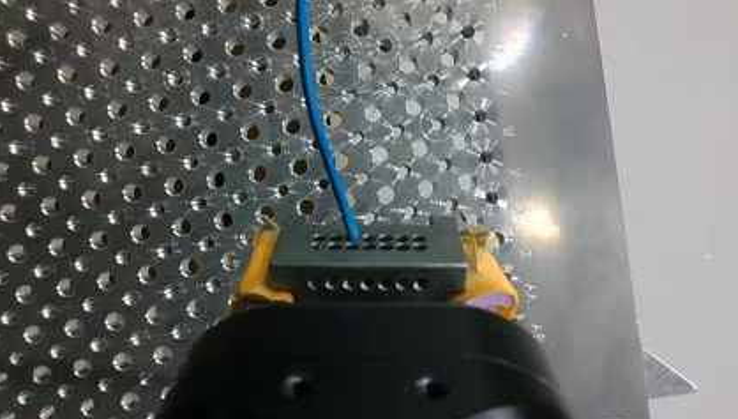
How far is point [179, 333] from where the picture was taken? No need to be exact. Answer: About 27 cm.
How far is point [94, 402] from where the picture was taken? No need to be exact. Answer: About 27 cm.
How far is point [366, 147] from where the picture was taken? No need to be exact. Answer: About 27 cm.
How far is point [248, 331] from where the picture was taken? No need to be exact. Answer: About 8 cm.
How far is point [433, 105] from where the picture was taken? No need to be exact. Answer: About 27 cm.
